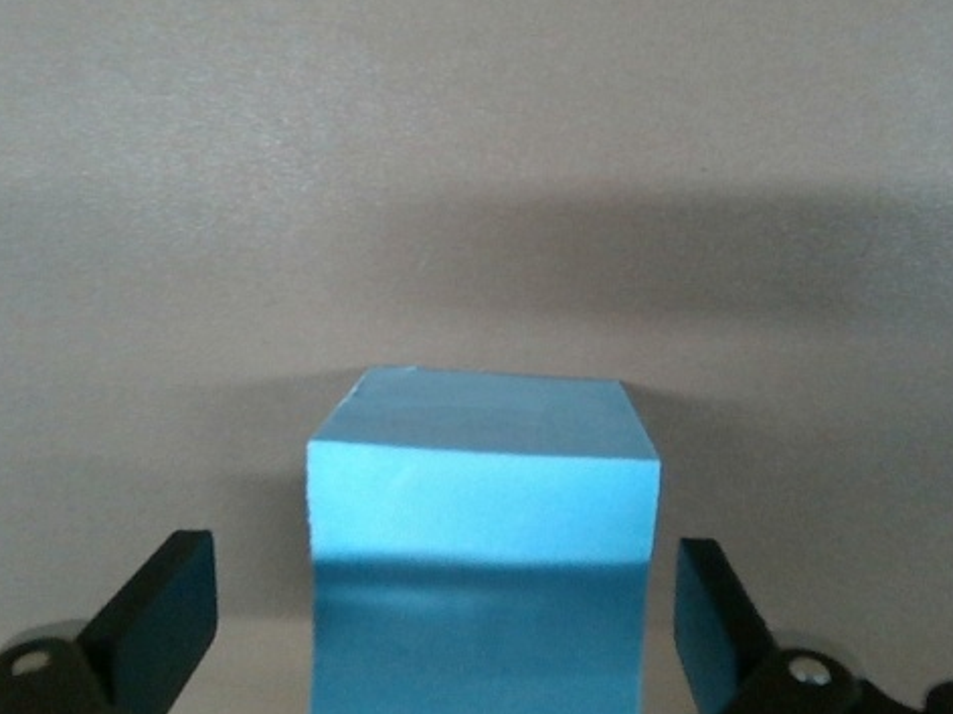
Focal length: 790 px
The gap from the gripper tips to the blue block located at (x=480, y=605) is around 35 millimeters.
